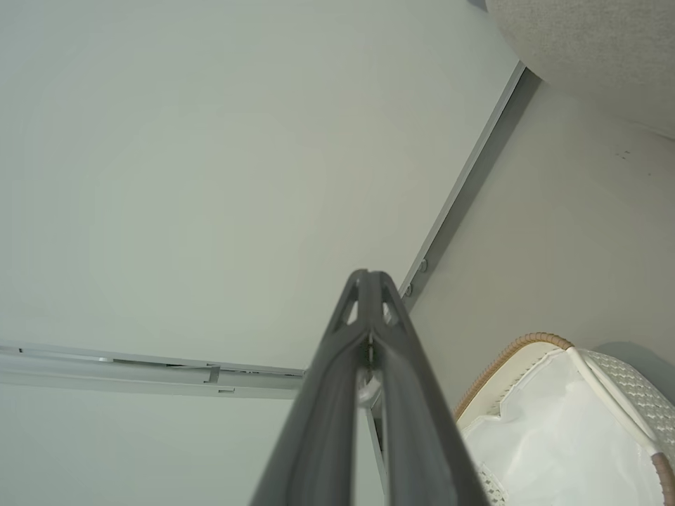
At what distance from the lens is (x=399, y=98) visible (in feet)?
2.050

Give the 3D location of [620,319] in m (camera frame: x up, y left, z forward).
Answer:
(-0.090, -0.380, 0.434)

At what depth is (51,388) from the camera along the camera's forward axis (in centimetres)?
73.8

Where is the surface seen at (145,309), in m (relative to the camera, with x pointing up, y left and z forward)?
(-0.131, 0.441, 0.815)

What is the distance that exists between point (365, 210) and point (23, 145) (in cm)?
61.5

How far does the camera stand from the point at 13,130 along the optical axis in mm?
573

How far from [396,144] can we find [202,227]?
0.426 meters

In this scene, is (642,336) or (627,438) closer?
(627,438)

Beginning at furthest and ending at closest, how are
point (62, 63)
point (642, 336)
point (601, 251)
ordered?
point (62, 63)
point (601, 251)
point (642, 336)

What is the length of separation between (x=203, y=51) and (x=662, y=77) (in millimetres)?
589

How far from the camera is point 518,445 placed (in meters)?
0.475

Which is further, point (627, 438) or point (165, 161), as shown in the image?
point (165, 161)

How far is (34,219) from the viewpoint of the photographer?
2.170 feet

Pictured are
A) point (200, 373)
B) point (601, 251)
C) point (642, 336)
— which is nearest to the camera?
point (642, 336)

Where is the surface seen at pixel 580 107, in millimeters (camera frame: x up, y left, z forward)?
(247, -413, 553)

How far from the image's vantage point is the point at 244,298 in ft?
2.751

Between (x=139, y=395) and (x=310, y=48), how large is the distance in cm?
78.8

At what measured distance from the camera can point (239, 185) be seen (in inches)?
26.89

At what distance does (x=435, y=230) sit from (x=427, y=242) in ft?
0.117

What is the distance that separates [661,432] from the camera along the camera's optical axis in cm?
28.0

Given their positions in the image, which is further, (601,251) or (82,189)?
(82,189)

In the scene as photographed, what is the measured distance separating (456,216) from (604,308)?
1.396ft

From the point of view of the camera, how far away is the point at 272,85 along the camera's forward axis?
0.594 meters
